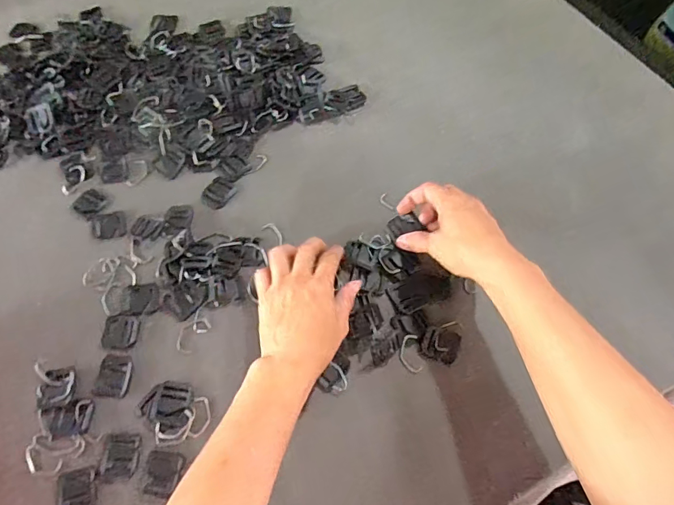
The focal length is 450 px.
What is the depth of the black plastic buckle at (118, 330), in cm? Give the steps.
Edge pixels: (102, 332), (139, 332)
Actual size ≈ 3.5 cm
Apparent size = 139 - 102 = 37 px
Depth = focal length × actual size / apparent size = 450 × 3.5 / 37 = 42.6 cm
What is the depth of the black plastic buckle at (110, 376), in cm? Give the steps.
Edge pixels: (112, 354), (112, 398)
Actual size ≈ 3.9 cm
Apparent size = 398 - 354 = 44 px
Depth = focal length × actual size / apparent size = 450 × 3.9 / 44 = 39.9 cm
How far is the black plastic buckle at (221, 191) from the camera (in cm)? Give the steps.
Edge pixels: (231, 180), (207, 206)
Actual size ≈ 3.9 cm
Apparent size = √((231 - 207)² + (206 - 180)²) = 35 px
Depth = focal length × actual size / apparent size = 450 × 3.9 / 35 = 50.1 cm
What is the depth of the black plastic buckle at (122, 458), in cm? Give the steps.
Edge pixels: (120, 432), (120, 481)
Actual size ≈ 4.0 cm
Apparent size = 481 - 432 = 49 px
Depth = focal length × actual size / apparent size = 450 × 4.0 / 49 = 36.7 cm
